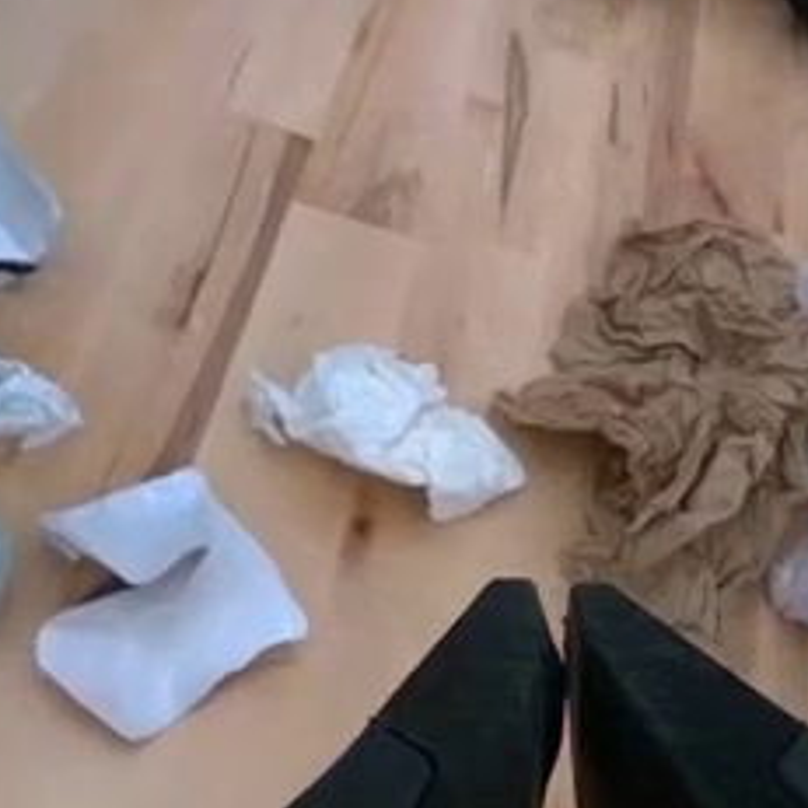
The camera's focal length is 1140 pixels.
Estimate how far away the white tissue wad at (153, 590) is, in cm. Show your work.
Real size ≈ 6.1 cm
Opposite edges: (40, 667), (243, 530)
Size in the image = √((243 - 40)² + (667 - 530)²) = 245 px
Depth = focal length · real size / size in the image = 1140 · 6.1 / 245 = 28.4 cm
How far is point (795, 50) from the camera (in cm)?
50.6
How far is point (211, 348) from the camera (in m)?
0.344
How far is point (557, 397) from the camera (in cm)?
34.9
